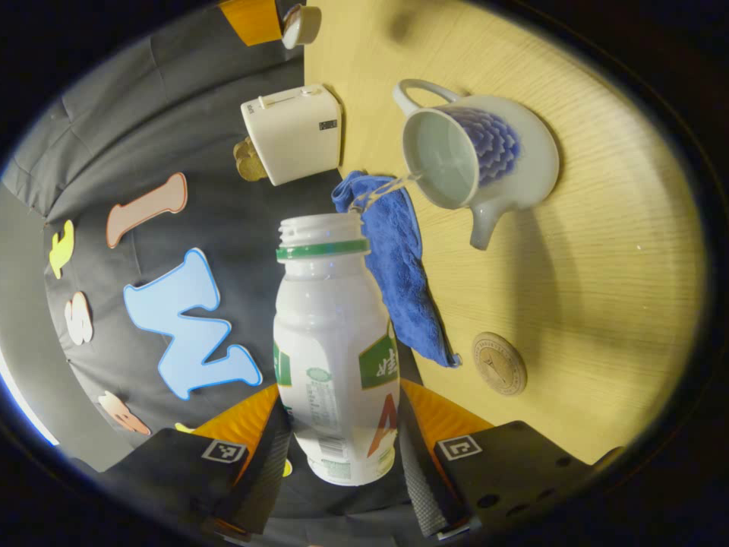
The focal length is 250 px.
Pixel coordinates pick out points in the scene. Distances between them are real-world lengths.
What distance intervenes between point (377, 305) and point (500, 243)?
6.39 inches

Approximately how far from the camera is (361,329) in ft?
0.289

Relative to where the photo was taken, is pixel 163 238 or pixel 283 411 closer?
pixel 283 411

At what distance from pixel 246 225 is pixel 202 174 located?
0.229 meters

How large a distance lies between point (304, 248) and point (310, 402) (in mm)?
73

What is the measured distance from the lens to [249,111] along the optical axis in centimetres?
34.5

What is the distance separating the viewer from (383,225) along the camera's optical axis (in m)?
0.376

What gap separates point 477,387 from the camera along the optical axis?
0.313m

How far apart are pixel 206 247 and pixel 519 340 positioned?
0.614m

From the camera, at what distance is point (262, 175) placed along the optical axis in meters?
0.497

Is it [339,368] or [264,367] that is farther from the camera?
[264,367]

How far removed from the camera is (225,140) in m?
0.500

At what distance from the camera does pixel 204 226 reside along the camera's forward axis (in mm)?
475

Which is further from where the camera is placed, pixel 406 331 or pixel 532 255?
pixel 406 331

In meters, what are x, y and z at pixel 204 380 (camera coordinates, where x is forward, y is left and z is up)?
(0.442, 0.381, -0.297)

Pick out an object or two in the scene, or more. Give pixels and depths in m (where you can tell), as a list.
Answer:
- white toaster (294, 133): 0.379 m
- water bottle (336, 357)
- round coaster (499, 363): 0.245 m
- wooden table (609, 304)
- teapot (476, 156)
- blue cloth (404, 273): 0.369 m

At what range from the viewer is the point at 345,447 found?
0.091 meters

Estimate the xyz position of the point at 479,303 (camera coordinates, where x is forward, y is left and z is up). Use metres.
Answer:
(0.258, -0.135, -0.038)
